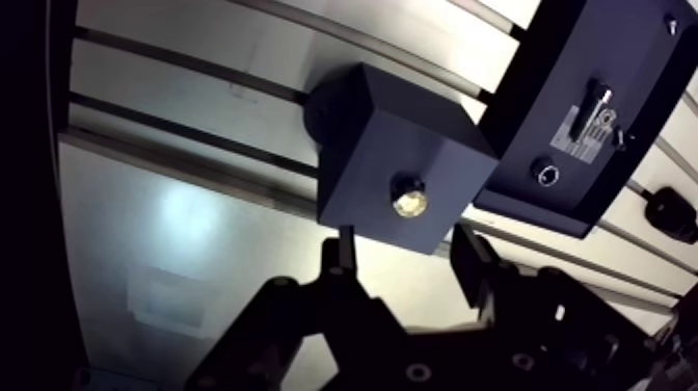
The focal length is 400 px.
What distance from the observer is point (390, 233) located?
224 millimetres

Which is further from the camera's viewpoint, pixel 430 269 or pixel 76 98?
pixel 430 269

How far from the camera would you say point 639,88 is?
0.231 m

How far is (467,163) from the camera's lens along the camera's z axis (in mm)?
198

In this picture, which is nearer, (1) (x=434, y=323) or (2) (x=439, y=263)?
(2) (x=439, y=263)

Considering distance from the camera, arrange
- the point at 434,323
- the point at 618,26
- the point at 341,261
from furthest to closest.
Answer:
the point at 434,323, the point at 618,26, the point at 341,261

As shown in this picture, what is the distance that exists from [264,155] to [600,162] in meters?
0.267

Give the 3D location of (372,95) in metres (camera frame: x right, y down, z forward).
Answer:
(0.019, -0.051, 0.190)

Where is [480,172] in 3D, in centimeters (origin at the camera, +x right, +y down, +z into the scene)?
(7.7, -1.4, 20.1)

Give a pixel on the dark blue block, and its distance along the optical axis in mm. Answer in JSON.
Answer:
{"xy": [378, 146], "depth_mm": 190}

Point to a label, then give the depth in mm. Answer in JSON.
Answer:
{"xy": [593, 144], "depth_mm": 261}

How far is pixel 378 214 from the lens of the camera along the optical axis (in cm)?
21.5

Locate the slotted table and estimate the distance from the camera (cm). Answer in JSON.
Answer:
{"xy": [187, 219], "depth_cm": 28.8}

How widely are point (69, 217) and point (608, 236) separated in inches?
19.89

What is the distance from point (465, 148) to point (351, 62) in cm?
9.0

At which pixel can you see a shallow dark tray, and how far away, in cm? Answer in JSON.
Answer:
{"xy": [623, 63], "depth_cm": 22.0}

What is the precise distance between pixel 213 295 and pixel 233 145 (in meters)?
0.149

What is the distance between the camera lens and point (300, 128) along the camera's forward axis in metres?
0.260

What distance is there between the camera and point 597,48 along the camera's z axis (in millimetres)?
215

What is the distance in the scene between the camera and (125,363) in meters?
0.429

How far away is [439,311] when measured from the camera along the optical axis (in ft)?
1.216
